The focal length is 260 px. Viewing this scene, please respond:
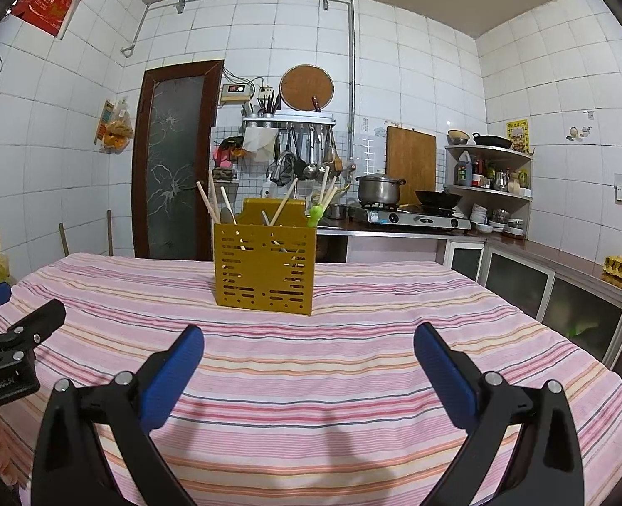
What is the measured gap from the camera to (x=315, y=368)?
24.9 centimetres

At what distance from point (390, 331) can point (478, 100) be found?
8.109 feet

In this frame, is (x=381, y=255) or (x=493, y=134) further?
(x=493, y=134)

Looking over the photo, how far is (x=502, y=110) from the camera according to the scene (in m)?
1.489

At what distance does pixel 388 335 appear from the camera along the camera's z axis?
0.312 meters

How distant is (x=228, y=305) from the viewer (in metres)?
0.385

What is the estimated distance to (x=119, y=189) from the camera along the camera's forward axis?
148.5 centimetres

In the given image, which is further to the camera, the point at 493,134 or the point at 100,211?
the point at 493,134

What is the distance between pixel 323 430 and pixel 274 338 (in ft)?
0.479

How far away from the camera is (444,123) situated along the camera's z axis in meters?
1.680

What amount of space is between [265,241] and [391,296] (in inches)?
9.54

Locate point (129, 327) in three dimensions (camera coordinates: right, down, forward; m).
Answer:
(-0.248, 0.103, 0.276)

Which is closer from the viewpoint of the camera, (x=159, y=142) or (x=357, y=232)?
(x=357, y=232)

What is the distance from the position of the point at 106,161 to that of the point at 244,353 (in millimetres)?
2002

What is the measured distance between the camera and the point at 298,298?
0.375m

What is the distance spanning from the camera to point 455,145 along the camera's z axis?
1.640 m

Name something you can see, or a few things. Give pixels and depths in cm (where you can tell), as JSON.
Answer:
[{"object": "spoon", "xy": [227, 215]}, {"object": "green-handled utensil", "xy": [315, 215], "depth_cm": 34.6}, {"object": "pot", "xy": [379, 188], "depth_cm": 133.0}, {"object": "yellow perforated utensil holder", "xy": [265, 269], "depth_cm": 36.8}, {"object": "wok", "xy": [437, 199], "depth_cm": 139.9}]

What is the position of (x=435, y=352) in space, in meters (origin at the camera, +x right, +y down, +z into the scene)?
(0.048, 0.039, 0.086)
